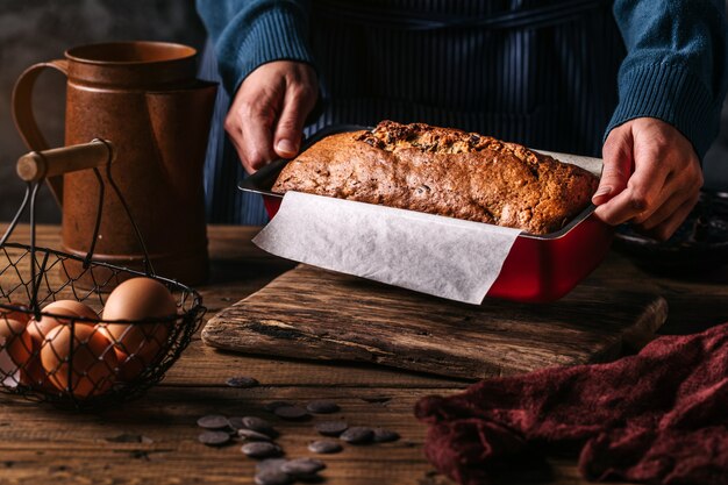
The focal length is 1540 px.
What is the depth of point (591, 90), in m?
1.394
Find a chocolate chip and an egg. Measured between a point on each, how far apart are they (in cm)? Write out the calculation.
Chocolate chip: pixel (302, 466), depth ≈ 86.9 cm
Egg: pixel (138, 334), depth ≈ 91.8 cm
Gap in the image plane ≈ 12.3 cm
Depth gap = 91.8 − 86.9 = 4.9 cm
Distance = √(gap in the image plane² + depth gap²) = √(12.3² + 4.9²) = 13.2 cm
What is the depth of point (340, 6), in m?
1.362
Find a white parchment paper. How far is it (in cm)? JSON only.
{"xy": [391, 245], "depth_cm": 105.4}
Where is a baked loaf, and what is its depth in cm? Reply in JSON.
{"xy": [444, 175], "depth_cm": 110.6}
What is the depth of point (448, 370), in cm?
100.8
